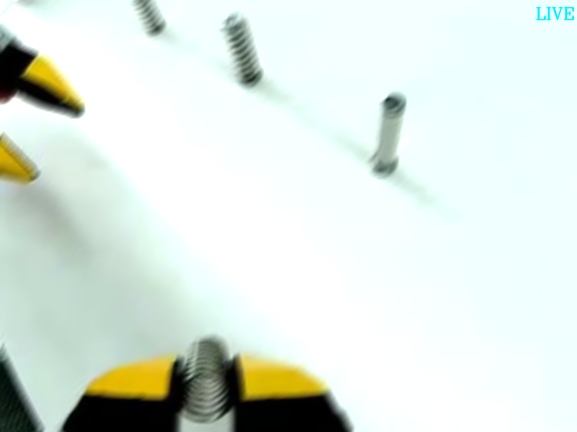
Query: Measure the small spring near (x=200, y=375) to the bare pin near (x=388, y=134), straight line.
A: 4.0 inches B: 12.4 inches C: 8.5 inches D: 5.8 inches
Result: D: 5.8 inches
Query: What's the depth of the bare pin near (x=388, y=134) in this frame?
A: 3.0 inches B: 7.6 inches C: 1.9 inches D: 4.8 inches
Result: B: 7.6 inches
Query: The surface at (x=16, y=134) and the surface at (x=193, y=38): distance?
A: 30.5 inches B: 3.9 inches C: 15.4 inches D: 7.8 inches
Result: D: 7.8 inches
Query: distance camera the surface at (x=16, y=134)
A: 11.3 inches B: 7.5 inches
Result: A: 11.3 inches
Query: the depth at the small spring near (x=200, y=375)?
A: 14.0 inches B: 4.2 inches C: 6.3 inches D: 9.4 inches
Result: B: 4.2 inches
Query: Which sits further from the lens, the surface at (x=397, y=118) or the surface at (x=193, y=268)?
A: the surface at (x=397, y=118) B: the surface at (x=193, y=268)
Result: B: the surface at (x=193, y=268)
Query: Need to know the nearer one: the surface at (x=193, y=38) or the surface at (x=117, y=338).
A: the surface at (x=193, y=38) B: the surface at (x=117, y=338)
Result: B: the surface at (x=117, y=338)
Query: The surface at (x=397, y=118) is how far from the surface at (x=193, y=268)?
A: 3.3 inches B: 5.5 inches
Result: B: 5.5 inches
